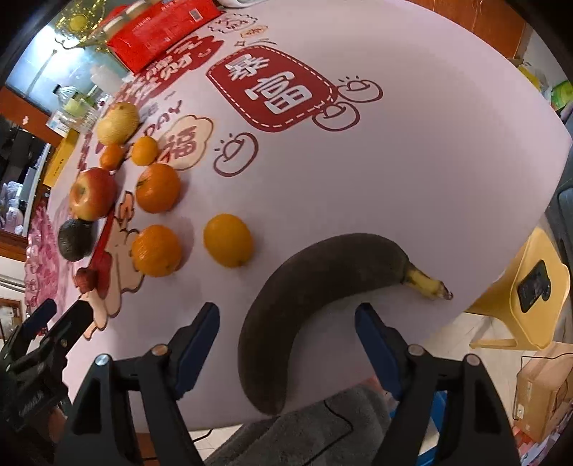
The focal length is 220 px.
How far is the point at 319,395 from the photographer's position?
0.120m

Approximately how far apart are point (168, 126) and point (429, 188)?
11.00 inches

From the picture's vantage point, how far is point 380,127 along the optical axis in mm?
145

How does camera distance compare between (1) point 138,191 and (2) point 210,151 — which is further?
(2) point 210,151

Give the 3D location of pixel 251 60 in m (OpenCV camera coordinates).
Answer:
(-0.046, -0.239, 0.203)

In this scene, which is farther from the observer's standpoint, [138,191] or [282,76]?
[282,76]

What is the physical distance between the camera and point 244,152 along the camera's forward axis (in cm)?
16.9

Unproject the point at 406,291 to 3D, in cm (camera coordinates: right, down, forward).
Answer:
(7.4, 2.8, 11.9)

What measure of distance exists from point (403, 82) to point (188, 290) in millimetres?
273

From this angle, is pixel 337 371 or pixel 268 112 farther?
pixel 268 112

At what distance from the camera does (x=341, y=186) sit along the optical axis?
5.64 inches

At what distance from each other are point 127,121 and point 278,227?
268mm

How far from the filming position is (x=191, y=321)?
151mm

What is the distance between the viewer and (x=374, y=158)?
0.141m

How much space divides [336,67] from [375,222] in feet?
0.580

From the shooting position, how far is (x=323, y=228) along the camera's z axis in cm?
14.1

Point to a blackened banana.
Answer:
(315,286)

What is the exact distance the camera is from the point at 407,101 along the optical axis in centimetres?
14.3

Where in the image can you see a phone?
[529,283]
